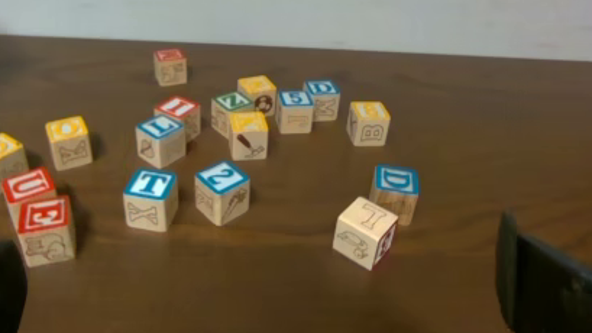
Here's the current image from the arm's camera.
Does the pale block at (x=366, y=225) measure less than 2 centimetres from side to side?
Answer:
No.
What depth does the camera see the pale block at (x=366, y=225) at?
Answer:
It's roughly 30.4 centimetres from the lens.
